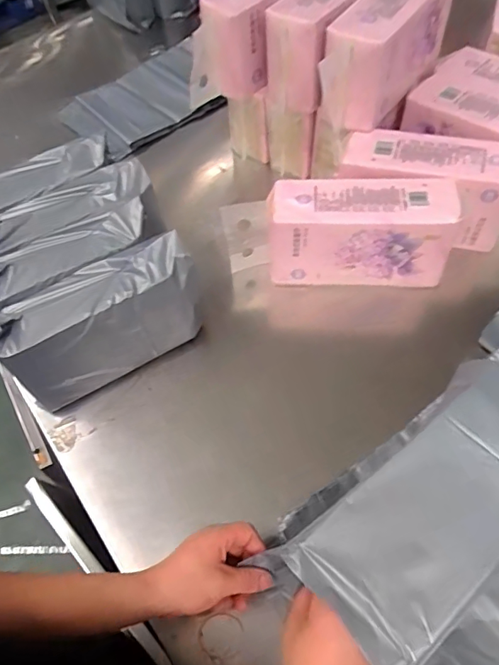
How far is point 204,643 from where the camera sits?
48.6 cm

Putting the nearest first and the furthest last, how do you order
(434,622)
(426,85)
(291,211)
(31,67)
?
(434,622) → (291,211) → (426,85) → (31,67)

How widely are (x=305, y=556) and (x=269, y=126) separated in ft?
2.35

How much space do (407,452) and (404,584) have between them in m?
0.12

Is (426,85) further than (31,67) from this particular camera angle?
No

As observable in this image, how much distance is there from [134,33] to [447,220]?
1028mm

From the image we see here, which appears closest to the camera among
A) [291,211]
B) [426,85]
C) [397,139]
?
[291,211]

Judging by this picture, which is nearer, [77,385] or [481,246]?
[77,385]

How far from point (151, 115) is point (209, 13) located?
1.309 feet

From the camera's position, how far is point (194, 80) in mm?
803

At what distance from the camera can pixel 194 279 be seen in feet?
2.04

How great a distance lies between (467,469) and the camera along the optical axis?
0.45m

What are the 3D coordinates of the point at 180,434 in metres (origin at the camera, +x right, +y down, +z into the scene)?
(-0.090, 0.132, 0.603)

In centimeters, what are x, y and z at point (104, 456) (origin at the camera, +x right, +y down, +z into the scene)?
(-18.9, 16.3, 60.1)

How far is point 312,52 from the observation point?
2.424ft

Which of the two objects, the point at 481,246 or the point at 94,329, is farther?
the point at 481,246

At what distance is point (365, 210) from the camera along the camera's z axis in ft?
2.19

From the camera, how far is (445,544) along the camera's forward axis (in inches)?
16.38

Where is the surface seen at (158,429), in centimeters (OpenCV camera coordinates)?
(-12.0, 12.8, 61.0)

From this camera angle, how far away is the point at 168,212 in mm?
1019

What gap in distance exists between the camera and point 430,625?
385mm

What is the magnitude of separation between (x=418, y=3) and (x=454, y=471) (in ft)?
2.15

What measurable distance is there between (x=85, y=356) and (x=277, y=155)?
53.0cm
